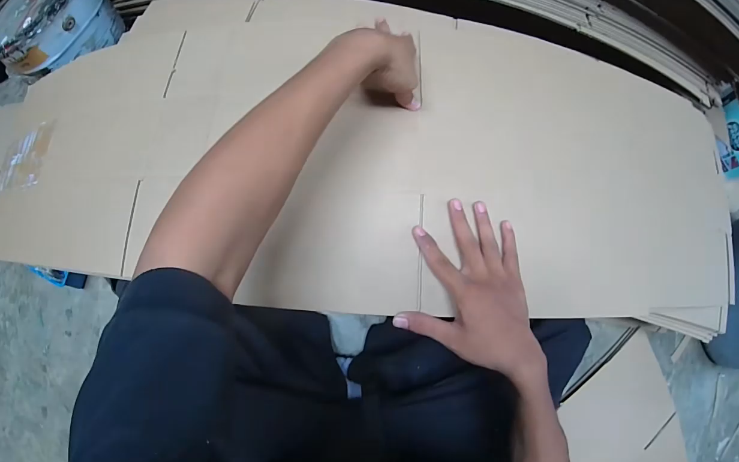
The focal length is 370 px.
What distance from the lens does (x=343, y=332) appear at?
622mm

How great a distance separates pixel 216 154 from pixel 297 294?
19.1cm

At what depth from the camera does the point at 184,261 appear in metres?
0.196

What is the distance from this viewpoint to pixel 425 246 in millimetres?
377

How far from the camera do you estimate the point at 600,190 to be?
0.423 m

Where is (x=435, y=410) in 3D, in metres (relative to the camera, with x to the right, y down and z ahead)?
(0.088, 0.230, 0.433)

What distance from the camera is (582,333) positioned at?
19.01 inches

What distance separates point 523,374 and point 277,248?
0.934ft

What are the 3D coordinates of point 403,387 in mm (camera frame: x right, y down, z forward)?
(46, 205, 454)

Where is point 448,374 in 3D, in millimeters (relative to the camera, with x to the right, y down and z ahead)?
(106, 186, 452)

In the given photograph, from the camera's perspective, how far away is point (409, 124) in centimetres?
42.3

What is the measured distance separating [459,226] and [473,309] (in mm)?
91

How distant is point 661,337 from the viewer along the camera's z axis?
2.057 feet

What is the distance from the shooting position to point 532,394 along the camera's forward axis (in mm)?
310

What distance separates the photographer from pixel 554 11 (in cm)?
47.2
